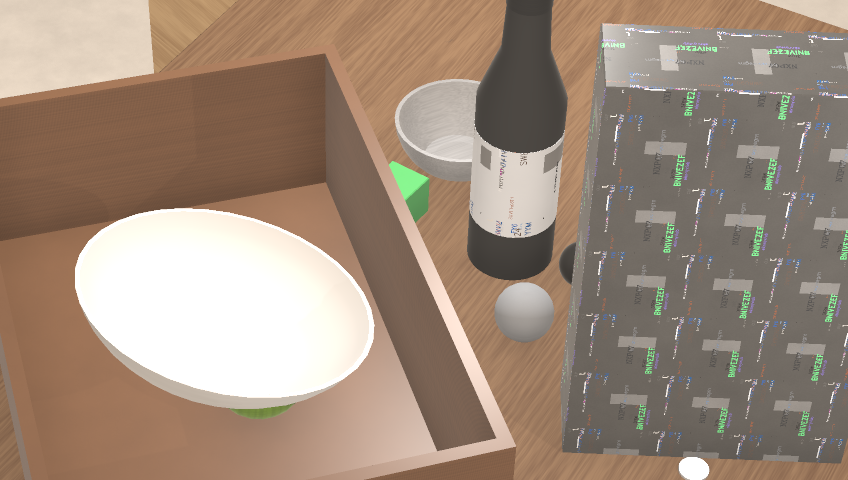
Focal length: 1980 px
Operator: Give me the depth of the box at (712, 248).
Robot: 1.13 metres
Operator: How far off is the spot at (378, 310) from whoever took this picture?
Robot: 1.34 metres
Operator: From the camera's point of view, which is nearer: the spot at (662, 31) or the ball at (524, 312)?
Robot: the spot at (662, 31)
